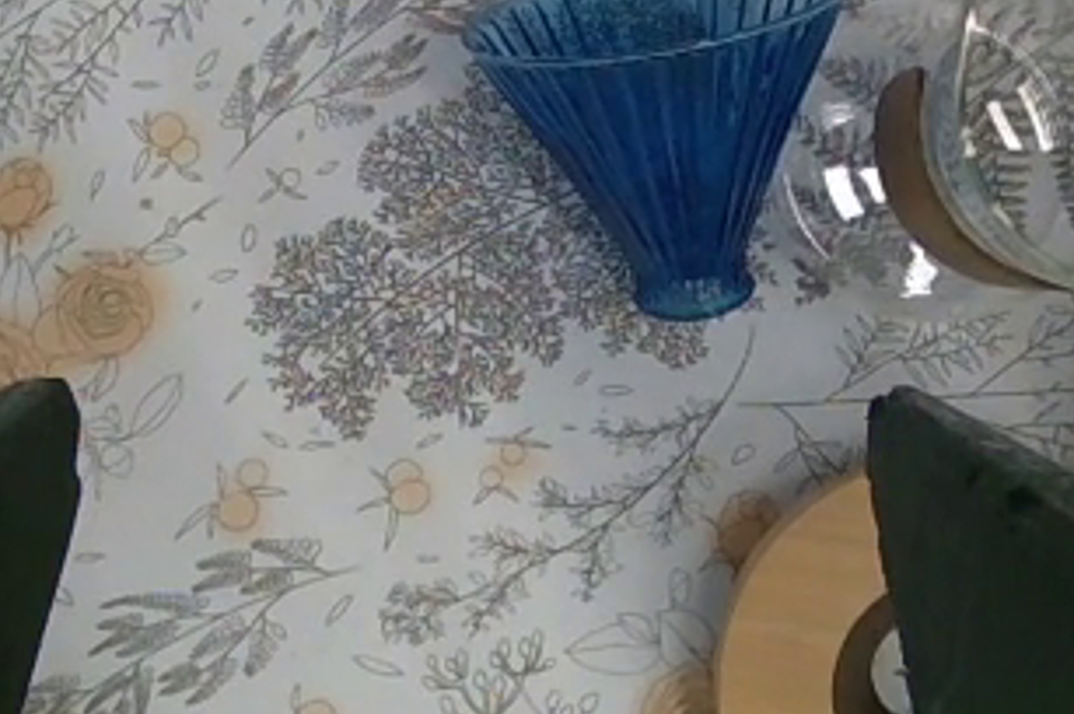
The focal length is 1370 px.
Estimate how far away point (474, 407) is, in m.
0.376
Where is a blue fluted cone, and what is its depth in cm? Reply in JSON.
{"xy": [659, 75], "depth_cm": 30.1}
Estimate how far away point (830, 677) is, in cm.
34.7
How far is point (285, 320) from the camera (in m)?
0.377
